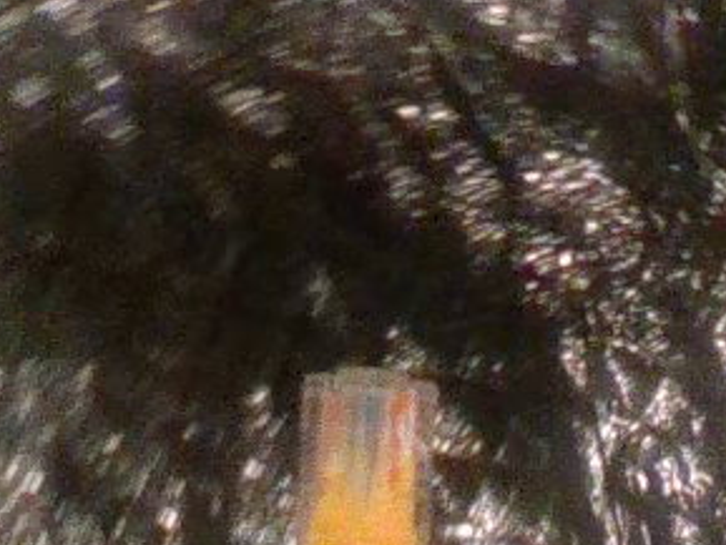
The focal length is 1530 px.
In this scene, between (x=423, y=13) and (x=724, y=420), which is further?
(x=724, y=420)

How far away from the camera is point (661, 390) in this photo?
18.0cm

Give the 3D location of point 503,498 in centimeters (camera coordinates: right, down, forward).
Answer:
(1.7, 2.7, 18.0)

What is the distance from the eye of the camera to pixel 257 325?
6.56 inches

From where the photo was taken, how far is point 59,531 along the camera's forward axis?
17.0 cm

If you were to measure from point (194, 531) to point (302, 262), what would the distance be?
1.34 inches

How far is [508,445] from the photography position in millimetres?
178

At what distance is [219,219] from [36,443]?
0.032 metres

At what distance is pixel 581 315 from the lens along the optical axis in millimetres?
174

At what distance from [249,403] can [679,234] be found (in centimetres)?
5.2

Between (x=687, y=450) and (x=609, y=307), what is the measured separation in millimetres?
22

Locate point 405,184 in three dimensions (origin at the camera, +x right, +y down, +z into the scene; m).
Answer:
(0.005, -0.009, 0.165)

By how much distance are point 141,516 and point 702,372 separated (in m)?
0.067

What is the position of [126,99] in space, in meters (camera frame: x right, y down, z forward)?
(-0.024, -0.018, 0.157)

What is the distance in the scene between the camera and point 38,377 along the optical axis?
0.538 ft

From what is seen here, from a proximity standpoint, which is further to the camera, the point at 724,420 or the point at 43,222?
the point at 724,420

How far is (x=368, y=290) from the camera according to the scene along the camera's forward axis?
0.550 ft

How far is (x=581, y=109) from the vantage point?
16.7 centimetres

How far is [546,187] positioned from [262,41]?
0.035 metres

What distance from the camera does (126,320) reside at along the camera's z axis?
0.164m
